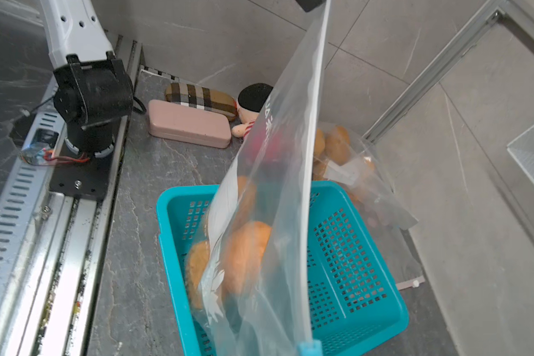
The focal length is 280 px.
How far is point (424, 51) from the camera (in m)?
0.74
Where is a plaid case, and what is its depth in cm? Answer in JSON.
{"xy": [200, 95], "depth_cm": 60.4}
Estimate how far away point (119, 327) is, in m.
0.36
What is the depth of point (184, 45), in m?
0.67
